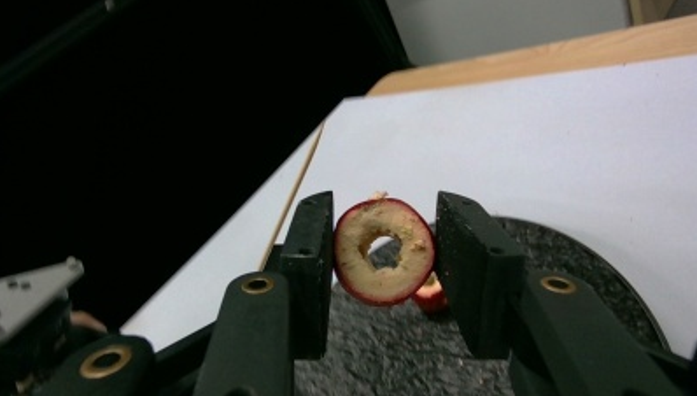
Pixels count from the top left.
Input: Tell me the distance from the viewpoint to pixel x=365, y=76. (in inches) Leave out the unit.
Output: 65.4
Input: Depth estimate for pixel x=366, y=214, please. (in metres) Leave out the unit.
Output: 0.108
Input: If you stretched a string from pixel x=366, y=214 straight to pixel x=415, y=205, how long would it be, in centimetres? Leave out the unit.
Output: 23.7
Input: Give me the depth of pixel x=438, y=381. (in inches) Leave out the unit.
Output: 8.1
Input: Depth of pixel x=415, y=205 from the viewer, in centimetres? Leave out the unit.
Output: 33.9
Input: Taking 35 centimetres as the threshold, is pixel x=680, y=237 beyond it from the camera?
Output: no
